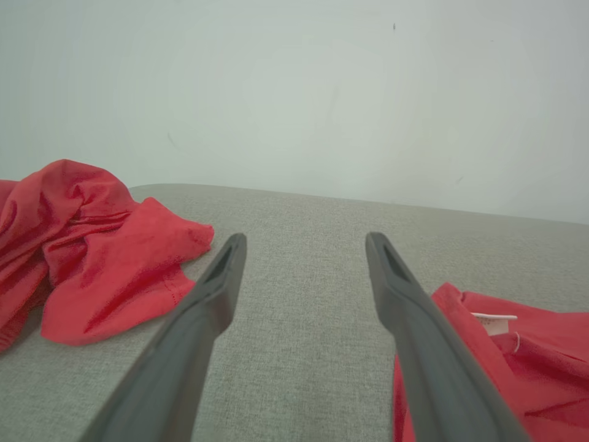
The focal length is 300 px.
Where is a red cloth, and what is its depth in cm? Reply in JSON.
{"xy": [62, 258], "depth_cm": 22.3}
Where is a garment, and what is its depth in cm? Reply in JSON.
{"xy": [553, 369], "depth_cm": 18.8}
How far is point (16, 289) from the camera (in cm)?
20.4
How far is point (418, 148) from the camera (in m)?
0.571
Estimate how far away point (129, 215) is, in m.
0.265
